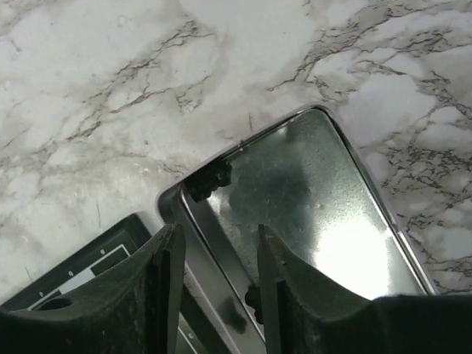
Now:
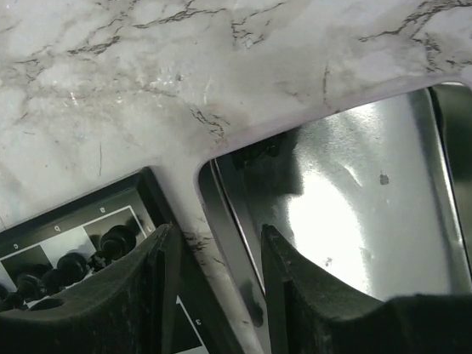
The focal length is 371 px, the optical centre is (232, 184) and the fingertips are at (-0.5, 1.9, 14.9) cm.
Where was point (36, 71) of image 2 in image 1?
[46, 156]
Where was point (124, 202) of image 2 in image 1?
[118, 242]
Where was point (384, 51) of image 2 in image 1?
[288, 94]
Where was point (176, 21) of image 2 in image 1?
[138, 103]
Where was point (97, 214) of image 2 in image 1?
[99, 256]
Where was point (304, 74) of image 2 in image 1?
[235, 122]
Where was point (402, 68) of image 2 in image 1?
[304, 103]
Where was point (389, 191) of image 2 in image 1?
[318, 198]
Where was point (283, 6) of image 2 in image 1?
[209, 78]
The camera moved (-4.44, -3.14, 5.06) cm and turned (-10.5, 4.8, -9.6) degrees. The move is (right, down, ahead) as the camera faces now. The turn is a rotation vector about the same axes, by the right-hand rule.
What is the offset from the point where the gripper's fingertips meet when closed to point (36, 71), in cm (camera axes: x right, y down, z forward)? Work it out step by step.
Match in image 1: (46, 156)
Lens distortion: small
Corrected for the turn = (46, 156) rotated by (10.5, -4.8, 9.6) degrees = (11, 46)
Parallax in x = 11 - 36 = -25 px
Pixels from centre = 11 - 232 = -221 px
Depth = (focal length × move right - pixels from centre × move ahead) / parallax = (371 × (-4.44) - (-221) × 5.06) / (-25) = (-1647.24 - (-1118.26)) / (-25) = -528.98 / (-25) = 21.2 cm
Right of the camera ≈ -11.3 cm
Down from the camera ≈ -6.6 cm
Offset = (right, down, depth) - fingertips = (-11.3, -6.6, 21.2) - (-0.5, 1.9, 14.9) = (-10.8, -8.5, 6.3) cm
Is that point where the fingertips would close? no
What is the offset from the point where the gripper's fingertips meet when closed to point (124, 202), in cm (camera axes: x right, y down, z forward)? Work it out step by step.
Match in image 1: (118, 242)
Lens distortion: small
Corrected for the turn = (118, 242) rotated by (10.5, -4.8, 9.6) degrees = (81, 152)
Parallax in y = 152 - 202 = -50 px
Pixels from centre = 152 - 184 = -32 px
Depth = (focal length × move down - pixels from centre × move ahead) / parallax = (371 × (-3.14) - (-32) × 5.06) / (-50) = (-1164.94 - (-161.92)) / (-50) = -1003.02 / (-50) = 20.1 cm
Right of the camera = (x - centre x) × depth / focal length = (124 - 232) × 20.1 / 371 = -5.9 cm
Down from the camera = (y - centre y) × depth / focal length = (202 - 184) × 20.1 / 371 = 1.0 cm
Offset = (right, down, depth) - fingertips = (-5.9, 1.0, 20.1) - (-0.5, 1.9, 14.9) = (-5.4, -0.9, 5.2) cm
Is that point where the fingertips would close? no
